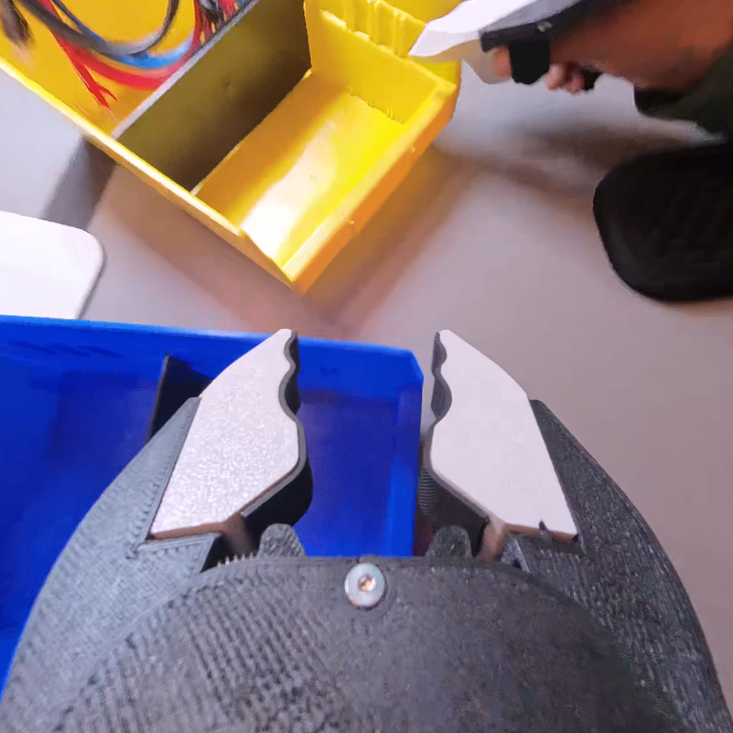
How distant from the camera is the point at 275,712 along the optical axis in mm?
40

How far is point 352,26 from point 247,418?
1.074 feet

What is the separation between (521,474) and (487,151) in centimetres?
32.1

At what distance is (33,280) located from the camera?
0.912ft

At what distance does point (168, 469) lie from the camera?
0.237ft

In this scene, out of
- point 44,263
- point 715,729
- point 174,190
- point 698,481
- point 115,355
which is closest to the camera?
point 715,729

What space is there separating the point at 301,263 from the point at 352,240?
0.078 metres

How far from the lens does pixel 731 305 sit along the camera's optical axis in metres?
0.264

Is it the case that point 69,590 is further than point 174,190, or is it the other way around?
point 174,190

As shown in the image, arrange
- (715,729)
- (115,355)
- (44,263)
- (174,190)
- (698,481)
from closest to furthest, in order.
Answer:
(715,729), (174,190), (115,355), (698,481), (44,263)

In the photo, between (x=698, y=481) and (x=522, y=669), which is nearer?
(x=522, y=669)

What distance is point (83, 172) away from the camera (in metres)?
0.302

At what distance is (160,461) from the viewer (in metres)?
0.074

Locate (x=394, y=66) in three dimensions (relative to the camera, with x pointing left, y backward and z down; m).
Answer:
(-0.023, -0.260, -0.240)

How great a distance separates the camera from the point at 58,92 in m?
0.277

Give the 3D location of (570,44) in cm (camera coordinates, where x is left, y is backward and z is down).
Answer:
(-13.1, -20.7, -20.6)

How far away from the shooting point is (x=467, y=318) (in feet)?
0.884

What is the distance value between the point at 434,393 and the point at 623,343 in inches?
9.45

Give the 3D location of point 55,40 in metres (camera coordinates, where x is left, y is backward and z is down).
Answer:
(0.246, -0.257, -0.259)

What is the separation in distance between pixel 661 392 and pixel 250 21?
0.410 metres

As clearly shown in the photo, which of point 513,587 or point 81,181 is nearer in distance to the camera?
point 513,587

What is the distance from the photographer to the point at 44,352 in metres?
0.218

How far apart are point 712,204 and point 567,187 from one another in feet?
0.344
